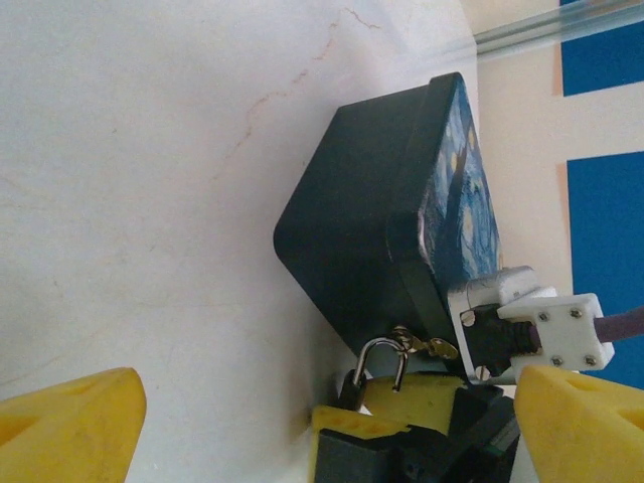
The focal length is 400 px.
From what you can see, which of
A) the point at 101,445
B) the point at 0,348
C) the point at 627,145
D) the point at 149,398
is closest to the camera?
the point at 101,445

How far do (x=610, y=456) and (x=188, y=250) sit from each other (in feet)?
0.437

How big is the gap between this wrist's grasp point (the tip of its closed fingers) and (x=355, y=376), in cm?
13.2

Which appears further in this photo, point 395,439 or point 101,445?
point 395,439

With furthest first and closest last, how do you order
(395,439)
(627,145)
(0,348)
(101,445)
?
(627,145)
(395,439)
(0,348)
(101,445)

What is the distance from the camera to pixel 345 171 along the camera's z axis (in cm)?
19.9

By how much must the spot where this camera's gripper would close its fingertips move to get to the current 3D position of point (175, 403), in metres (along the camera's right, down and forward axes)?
(-0.054, 0.023, 0.048)

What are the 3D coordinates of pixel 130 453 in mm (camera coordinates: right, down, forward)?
(-44, 49, 90)

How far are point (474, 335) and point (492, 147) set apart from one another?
2.175 feet

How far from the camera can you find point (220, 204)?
0.164m

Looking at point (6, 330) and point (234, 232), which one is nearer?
point (6, 330)

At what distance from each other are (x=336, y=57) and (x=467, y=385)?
0.687ft

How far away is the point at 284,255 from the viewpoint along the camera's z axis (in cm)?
18.8

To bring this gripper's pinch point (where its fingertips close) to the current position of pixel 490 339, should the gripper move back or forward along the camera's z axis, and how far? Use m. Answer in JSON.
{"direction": "forward", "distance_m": 0.046}

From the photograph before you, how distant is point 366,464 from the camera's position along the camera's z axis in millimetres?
150

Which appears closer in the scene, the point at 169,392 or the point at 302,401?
the point at 169,392

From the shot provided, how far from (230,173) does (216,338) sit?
69mm

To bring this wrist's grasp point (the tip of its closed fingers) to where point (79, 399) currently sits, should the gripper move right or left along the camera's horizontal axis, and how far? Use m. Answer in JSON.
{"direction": "left", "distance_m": 0.048}

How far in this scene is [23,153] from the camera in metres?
0.104

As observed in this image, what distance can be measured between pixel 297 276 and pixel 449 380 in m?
0.099

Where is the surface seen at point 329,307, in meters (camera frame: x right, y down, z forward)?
(0.004, 0.036, 0.215)

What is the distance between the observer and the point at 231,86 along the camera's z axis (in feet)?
0.563

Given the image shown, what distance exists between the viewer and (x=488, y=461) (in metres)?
0.146

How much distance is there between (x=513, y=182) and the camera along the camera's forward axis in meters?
0.695

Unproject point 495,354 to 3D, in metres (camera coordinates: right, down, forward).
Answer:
(0.061, 0.040, 0.138)

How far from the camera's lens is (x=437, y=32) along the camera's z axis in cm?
46.8

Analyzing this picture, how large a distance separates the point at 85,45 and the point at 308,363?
0.555 ft
